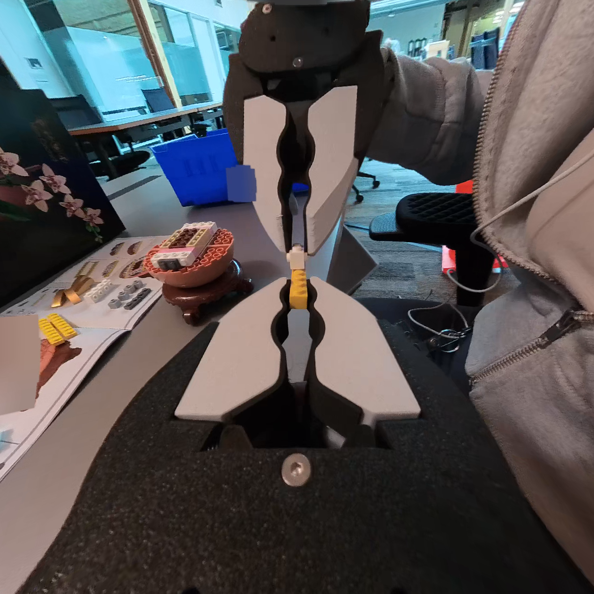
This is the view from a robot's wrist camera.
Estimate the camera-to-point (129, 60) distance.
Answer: 406.6 cm
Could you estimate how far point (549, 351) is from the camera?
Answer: 13.8 cm
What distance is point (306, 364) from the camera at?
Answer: 18.0 cm
